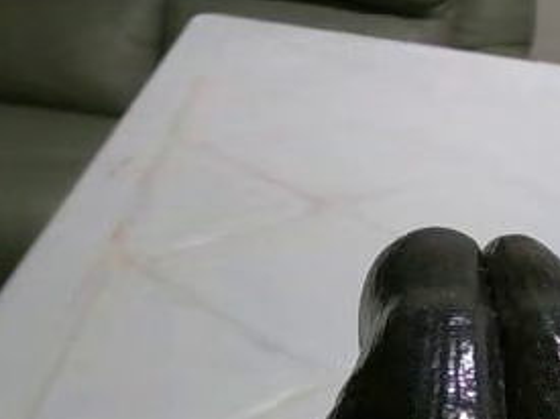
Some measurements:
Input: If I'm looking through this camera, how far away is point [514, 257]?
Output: Depth: 8.3 cm.
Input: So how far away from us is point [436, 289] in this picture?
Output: Roughly 7.6 cm.
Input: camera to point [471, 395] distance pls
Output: Point [471, 395] sits about 6.4 cm away.
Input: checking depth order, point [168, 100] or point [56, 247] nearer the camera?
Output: Closer: point [56, 247]
